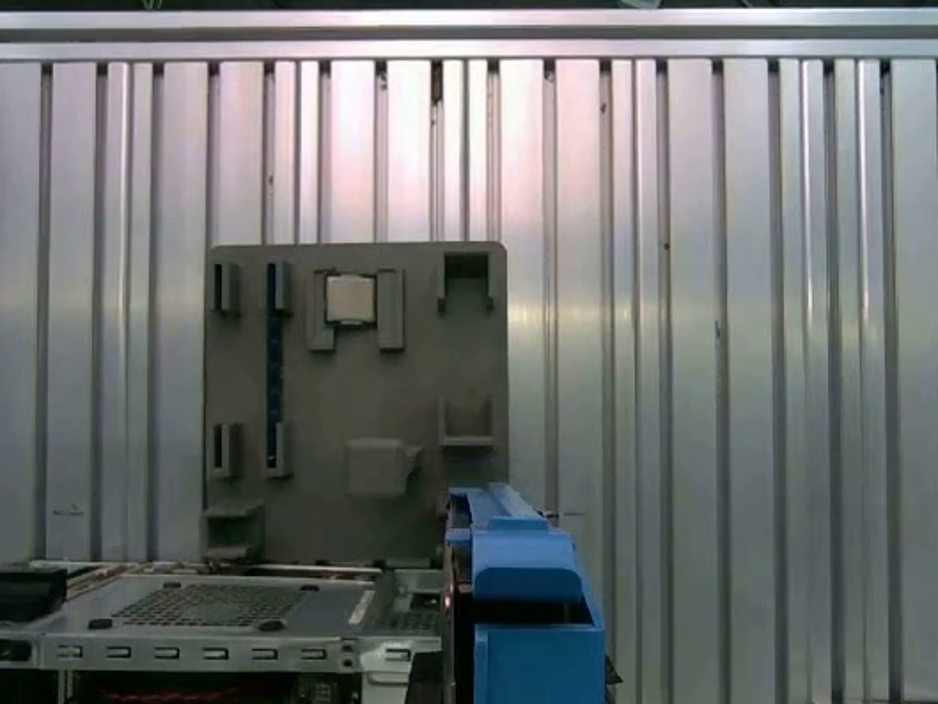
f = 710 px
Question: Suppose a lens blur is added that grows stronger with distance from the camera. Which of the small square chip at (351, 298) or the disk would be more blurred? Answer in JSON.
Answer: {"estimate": "the small square chip"}

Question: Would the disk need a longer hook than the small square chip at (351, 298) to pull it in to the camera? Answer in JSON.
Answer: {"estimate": "no"}

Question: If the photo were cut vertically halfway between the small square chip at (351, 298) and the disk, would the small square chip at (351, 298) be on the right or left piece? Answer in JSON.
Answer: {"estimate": "left"}

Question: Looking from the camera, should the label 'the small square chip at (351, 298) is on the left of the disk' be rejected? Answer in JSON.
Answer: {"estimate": "no"}

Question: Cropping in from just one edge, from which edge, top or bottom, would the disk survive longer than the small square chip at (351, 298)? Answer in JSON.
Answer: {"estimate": "top"}

